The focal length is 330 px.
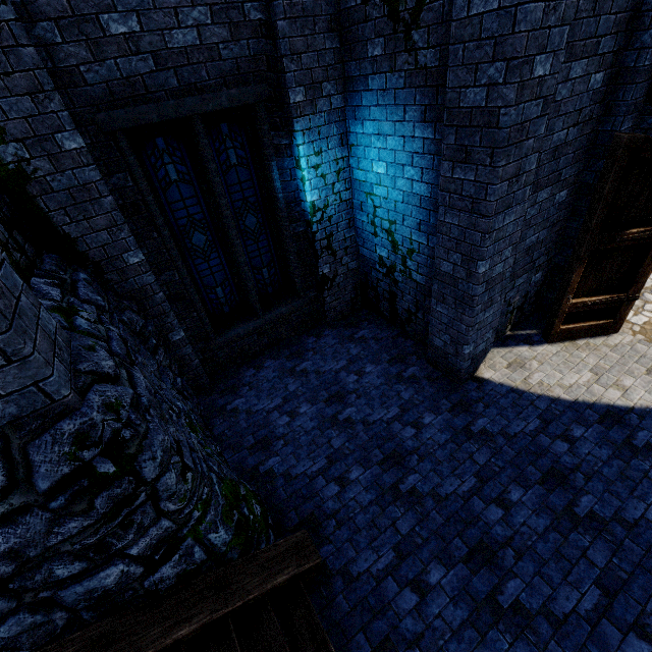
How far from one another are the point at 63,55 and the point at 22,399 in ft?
13.0

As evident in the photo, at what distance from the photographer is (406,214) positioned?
17.8 ft

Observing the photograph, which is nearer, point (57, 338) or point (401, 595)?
point (57, 338)

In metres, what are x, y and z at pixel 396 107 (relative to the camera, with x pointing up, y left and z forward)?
(3.14, -1.02, 4.68)

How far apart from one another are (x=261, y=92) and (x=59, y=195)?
3.03 m

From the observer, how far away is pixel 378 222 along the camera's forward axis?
6.15 metres

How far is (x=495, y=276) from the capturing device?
183 inches

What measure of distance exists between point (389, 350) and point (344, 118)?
4.29 m

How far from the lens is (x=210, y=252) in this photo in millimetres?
5918

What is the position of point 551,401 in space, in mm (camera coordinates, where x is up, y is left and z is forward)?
(-1228, -3650, 5273)

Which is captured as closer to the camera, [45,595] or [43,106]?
[45,595]

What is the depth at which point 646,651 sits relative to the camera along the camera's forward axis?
308cm

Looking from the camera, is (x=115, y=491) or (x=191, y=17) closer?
(x=115, y=491)

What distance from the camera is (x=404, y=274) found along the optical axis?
616 centimetres

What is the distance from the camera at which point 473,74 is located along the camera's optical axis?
3.38 metres

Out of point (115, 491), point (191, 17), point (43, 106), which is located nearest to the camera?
point (115, 491)

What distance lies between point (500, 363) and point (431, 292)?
6.20ft

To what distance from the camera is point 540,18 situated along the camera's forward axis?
2.92 m

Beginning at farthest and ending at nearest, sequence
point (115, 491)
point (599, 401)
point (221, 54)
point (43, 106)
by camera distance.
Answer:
point (599, 401) > point (221, 54) > point (43, 106) > point (115, 491)

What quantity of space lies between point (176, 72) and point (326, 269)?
383cm

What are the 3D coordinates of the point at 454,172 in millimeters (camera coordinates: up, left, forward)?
(1900, -1597, 4039)

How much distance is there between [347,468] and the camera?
487cm

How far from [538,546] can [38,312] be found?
5.50 meters
